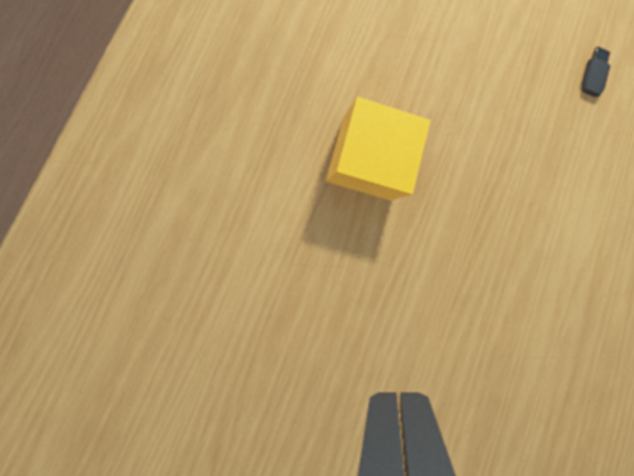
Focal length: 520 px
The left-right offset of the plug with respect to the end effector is 17.9 cm right.
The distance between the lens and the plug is 40.0 cm.
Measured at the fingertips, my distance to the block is 21.5 cm.
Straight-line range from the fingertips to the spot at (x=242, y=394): 24.9 cm.
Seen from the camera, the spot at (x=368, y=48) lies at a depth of 37.6 cm.
